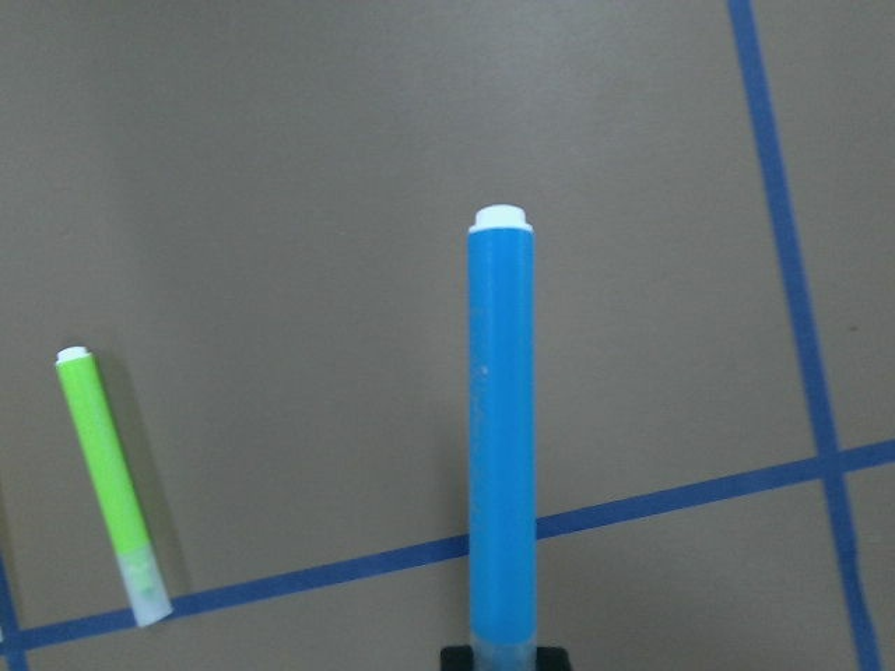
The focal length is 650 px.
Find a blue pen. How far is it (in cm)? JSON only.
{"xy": [501, 236], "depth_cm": 14.2}
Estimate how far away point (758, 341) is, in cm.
30.5
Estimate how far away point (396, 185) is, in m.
0.31
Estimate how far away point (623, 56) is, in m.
0.30
